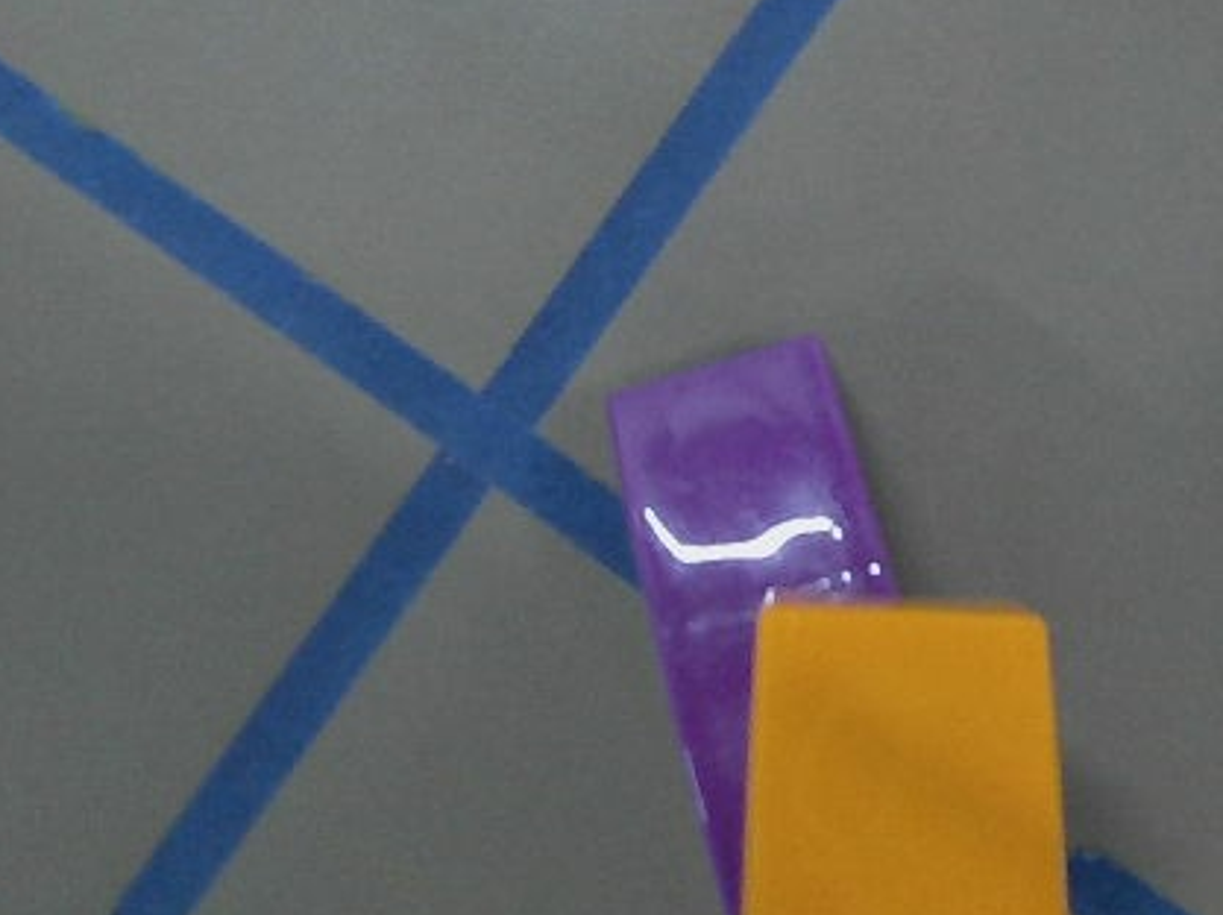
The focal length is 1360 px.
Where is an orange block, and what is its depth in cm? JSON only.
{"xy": [901, 840], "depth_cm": 13.4}
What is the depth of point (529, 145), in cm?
20.9
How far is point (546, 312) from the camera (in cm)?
20.6
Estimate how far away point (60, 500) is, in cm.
20.7
